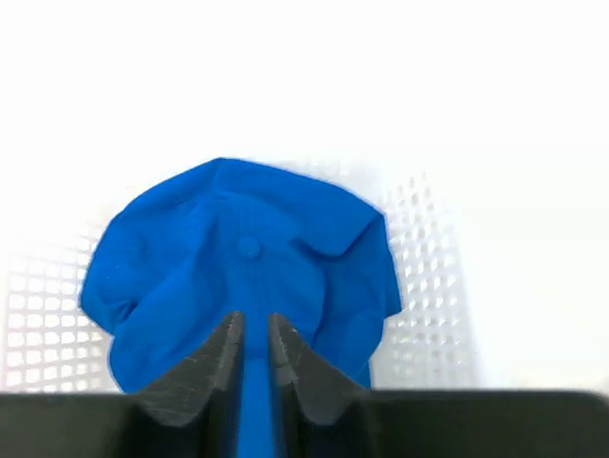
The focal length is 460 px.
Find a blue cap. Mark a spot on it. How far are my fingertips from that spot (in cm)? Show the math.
Where the fingertips would meet: at (246, 314), depth ~ 14.9 cm
Blue cap: at (259, 240), depth ~ 27.2 cm
Ahead = object depth - fingertip depth = 27.2 - 14.9 = 12.3 cm
Right of the fingertips ~ 0.5 cm
Down from the fingertips ~ -2.8 cm
Straight-line distance = sqrt(ahead**2 + right**2 + down**2) = sqrt(12.3**2 + 0.5**2 + (-2.8)**2) = 12.6 cm
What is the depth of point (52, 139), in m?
0.361
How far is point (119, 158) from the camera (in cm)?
35.5
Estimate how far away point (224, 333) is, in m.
0.121
